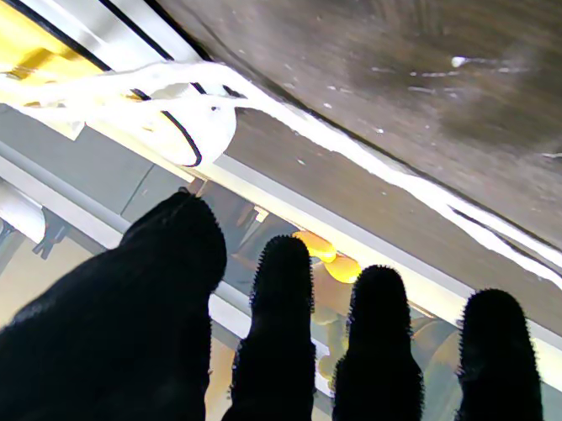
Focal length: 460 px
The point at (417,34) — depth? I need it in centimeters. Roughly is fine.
Maybe 10 centimeters.

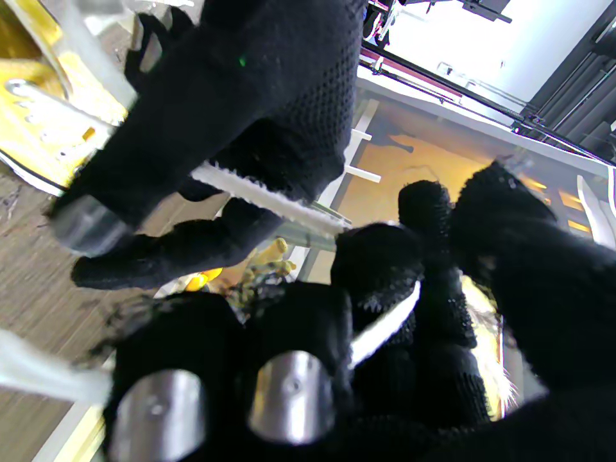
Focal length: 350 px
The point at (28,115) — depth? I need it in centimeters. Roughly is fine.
Maybe 18 centimeters.

